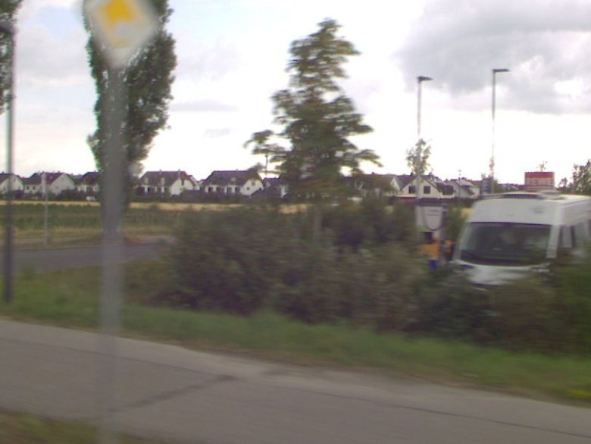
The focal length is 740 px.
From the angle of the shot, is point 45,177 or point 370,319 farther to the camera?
point 45,177

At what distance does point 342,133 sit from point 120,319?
583 centimetres

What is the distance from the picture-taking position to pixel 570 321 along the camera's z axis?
1018 centimetres

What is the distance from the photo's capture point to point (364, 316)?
38.2ft

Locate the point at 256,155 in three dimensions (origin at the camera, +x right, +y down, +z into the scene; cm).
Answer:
(-74, -121, 1396)

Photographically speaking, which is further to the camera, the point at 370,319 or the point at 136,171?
the point at 136,171

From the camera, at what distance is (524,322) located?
9.95 m

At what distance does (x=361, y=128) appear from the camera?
13601mm

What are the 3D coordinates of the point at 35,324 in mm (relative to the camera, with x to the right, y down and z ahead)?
(-3364, 1270, 9808)

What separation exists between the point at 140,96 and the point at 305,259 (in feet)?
64.9

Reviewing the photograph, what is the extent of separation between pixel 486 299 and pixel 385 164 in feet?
11.8

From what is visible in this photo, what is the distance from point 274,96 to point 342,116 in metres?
1.48

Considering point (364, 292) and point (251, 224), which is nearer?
point (364, 292)

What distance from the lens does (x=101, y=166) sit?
29602 millimetres

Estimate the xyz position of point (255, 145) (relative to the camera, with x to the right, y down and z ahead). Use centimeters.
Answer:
(-73, -137, 1372)

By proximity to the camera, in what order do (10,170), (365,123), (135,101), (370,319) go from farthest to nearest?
1. (135,101)
2. (365,123)
3. (370,319)
4. (10,170)

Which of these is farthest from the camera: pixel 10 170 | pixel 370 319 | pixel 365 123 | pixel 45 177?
pixel 45 177

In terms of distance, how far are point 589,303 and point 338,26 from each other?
6.64 m

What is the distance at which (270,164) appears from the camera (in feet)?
45.9

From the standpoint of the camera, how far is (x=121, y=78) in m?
28.6

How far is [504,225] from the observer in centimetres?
1503

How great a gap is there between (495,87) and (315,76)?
23.2 meters

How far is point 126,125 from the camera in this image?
31526 mm
